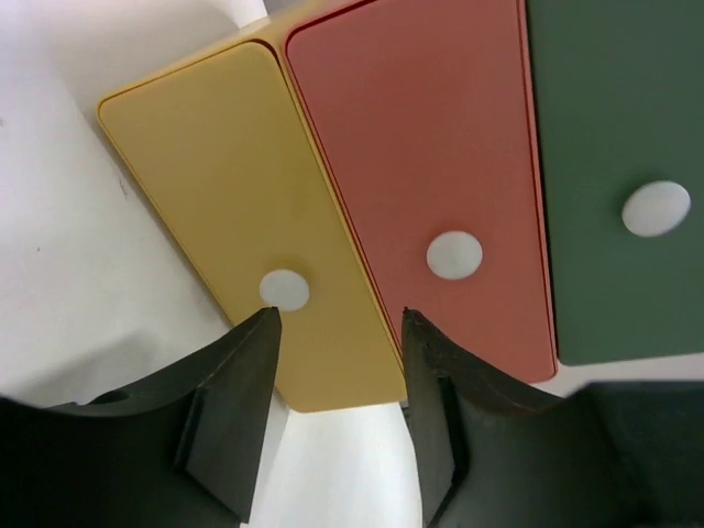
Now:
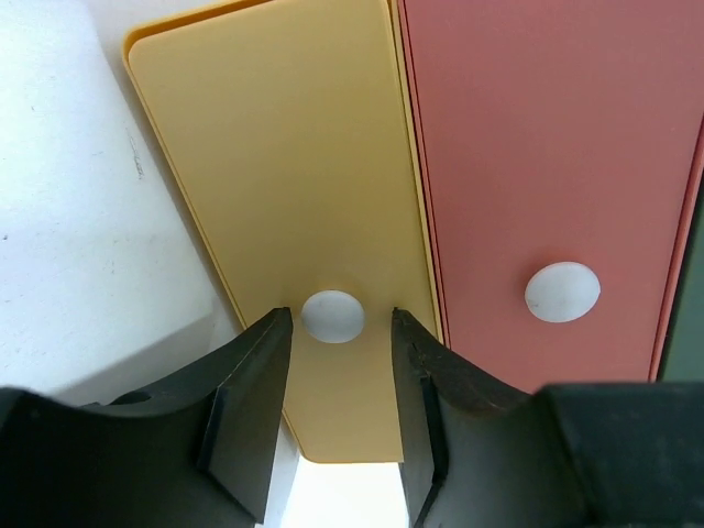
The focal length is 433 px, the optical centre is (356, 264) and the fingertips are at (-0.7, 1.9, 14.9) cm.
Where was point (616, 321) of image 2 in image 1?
[507, 279]
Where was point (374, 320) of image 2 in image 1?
[319, 289]
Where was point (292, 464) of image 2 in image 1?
[282, 416]
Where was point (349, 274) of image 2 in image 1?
[293, 255]
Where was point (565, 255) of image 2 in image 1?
[450, 226]
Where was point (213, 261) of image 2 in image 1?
[189, 257]
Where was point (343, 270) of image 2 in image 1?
[288, 252]
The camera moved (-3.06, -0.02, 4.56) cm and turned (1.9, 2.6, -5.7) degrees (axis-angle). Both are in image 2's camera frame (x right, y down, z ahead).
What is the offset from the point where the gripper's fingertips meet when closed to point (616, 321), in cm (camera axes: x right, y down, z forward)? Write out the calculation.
In image 1: (507, 279)
Lens distortion: small
Without the rotation = (507, 279) rotated by (-1.9, -2.6, 5.7) degrees = (483, 307)
Parallax in x = 483 - 616 = -133 px
Pixels from centre = 483 - 356 = 127 px
Depth = (focal length × move right - pixels from centre × move ahead) / parallax = (433 × (-3.06) - 127 × 4.56) / (-133) = (-1324.98 - 579.12) / (-133) = -1904.1 / (-133) = 14.3 cm
Right of the camera = (x - centre x) × depth / focal length = (616 - 356) × 14.3 / 433 = 8.6 cm
Down from the camera = (y - centre y) × depth / focal length = (321 - 264) × 14.3 / 433 = 1.9 cm
From the fingertips = (right, down, depth) - fingertips = (8.6, 1.9, 14.3) - (-0.7, 1.9, 14.9) = (9.3, 0.0, -0.6) cm
Between the fingers? no
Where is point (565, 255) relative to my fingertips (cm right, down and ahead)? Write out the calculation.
In image 1: (450, 226)
Lens distortion: small
Without the rotation = (450, 226) rotated by (-1.9, -2.6, 5.7) degrees = (432, 249)
Parallax in x = 432 - 565 = -133 px
Pixels from centre = 432 - 356 = 76 px
Depth = (focal length × move right - pixels from centre × move ahead) / parallax = (433 × (-3.06) - 76 × 4.56) / (-133) = (-1324.98 - 346.56) / (-133) = -1671.54 / (-133) = 12.6 cm
Right of the camera = (x - centre x) × depth / focal length = (565 - 356) × 12.6 / 433 = 6.1 cm
Down from the camera = (y - centre y) × depth / focal length = (255 - 264) × 12.6 / 433 = -0.3 cm
From the fingertips = (right, down, depth) - fingertips = (6.1, -0.3, 12.6) - (-0.7, 1.9, 14.9) = (6.8, -2.2, -2.3) cm
Between the fingers? no
